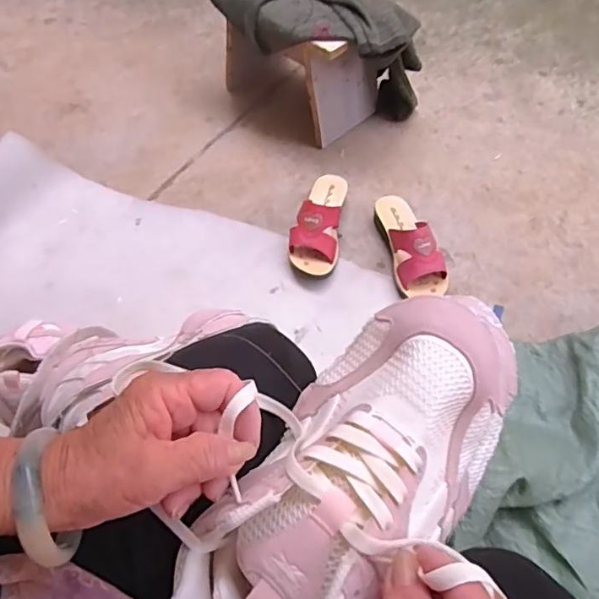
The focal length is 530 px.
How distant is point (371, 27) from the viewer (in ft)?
2.978

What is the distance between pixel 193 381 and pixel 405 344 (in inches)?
4.77

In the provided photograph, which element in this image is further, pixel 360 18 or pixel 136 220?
pixel 136 220

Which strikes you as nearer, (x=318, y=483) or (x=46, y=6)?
(x=318, y=483)

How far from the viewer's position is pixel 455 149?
3.608 ft

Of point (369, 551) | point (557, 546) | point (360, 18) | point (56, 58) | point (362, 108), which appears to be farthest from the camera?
point (56, 58)

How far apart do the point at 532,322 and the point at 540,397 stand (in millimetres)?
146

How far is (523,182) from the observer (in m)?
1.048

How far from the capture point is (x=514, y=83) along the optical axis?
1.204 m

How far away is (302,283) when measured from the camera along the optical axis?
0.924 metres

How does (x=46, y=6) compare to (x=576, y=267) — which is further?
(x=46, y=6)

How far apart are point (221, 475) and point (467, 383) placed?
0.462 ft

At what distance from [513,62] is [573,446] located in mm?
901

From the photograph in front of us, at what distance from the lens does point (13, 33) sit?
1331mm

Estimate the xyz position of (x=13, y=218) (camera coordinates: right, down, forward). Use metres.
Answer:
(-0.551, -0.156, 1.011)

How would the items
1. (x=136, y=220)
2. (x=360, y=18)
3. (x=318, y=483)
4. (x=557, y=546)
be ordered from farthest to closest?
1. (x=136, y=220)
2. (x=360, y=18)
3. (x=557, y=546)
4. (x=318, y=483)

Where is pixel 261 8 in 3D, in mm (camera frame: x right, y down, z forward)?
(-69, -522, 958)

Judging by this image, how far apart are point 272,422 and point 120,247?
2.385 feet

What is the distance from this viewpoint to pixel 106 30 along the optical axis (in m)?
1.369

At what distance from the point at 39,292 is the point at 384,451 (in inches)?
32.08

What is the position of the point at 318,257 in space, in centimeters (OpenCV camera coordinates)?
(3.3, -7.3, 92.7)

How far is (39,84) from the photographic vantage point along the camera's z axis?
1260 millimetres

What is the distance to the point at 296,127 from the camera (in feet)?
3.709
